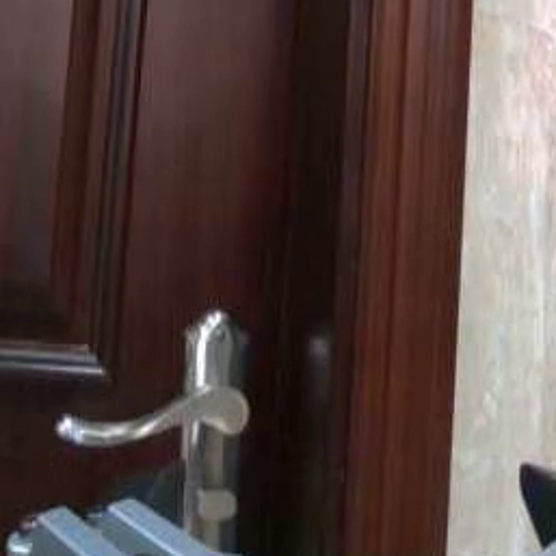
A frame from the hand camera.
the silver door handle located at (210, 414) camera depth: 44.0 cm
